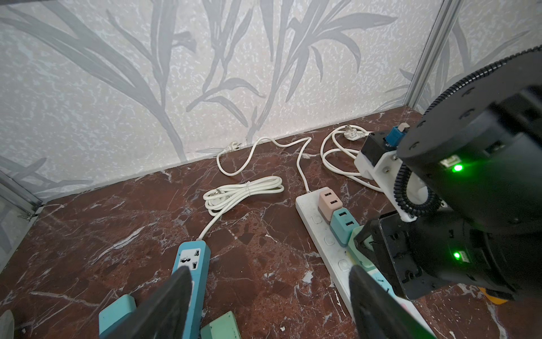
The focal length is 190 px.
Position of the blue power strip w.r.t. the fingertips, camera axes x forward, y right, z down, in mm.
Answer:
(231, -131, 91)
